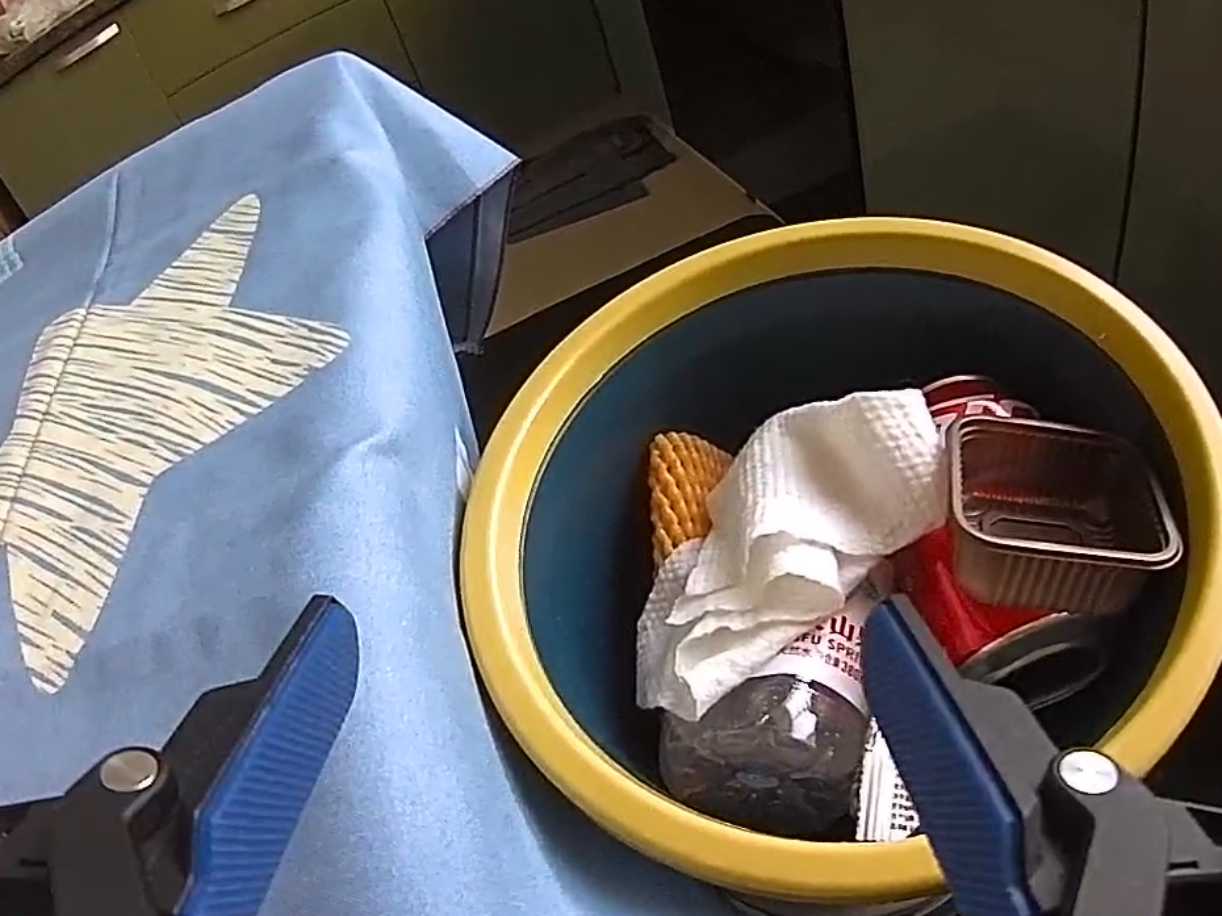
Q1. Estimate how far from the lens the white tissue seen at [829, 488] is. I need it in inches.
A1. 10.0 inches.

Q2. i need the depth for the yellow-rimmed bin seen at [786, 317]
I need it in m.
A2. 0.301 meters.

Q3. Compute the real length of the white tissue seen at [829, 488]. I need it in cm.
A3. 12.3 centimeters.

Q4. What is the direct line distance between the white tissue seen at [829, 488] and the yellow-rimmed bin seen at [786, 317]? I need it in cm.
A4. 7.6 centimeters.

